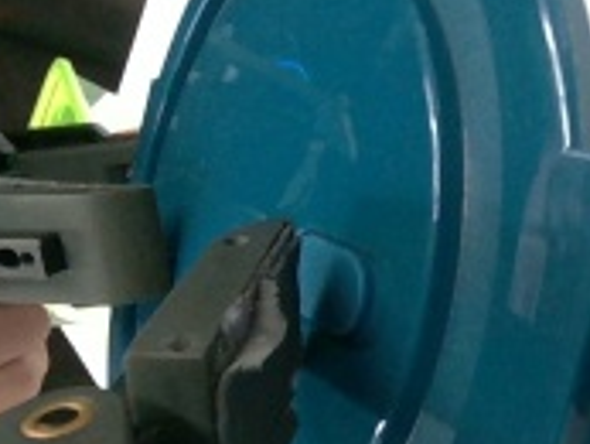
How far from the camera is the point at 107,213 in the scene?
177 mm

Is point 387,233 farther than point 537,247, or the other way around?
point 387,233

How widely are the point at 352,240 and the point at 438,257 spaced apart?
0.020 meters

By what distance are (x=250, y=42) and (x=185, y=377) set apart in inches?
3.74

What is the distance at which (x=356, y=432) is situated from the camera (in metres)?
0.093

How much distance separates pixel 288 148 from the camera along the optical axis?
128 millimetres

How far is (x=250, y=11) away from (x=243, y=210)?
0.131 feet

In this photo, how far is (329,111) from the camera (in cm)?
11.1

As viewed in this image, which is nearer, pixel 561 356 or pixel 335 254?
pixel 561 356

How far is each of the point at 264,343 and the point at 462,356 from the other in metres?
0.021

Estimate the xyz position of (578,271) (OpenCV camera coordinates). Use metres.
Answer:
(0.026, 0.005, 0.065)

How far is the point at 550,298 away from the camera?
0.225 feet

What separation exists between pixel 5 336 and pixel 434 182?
189 mm

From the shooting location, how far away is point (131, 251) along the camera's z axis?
0.180 m

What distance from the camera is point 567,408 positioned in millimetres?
66

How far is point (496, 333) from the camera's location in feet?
0.246

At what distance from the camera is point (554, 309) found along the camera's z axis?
0.223ft

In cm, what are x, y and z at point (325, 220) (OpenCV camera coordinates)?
(0.5, 0.0, 11.0)

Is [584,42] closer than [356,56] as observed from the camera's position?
Yes

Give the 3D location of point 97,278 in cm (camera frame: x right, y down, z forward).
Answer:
(-4.3, 1.3, 18.0)

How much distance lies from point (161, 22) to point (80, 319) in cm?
18.3
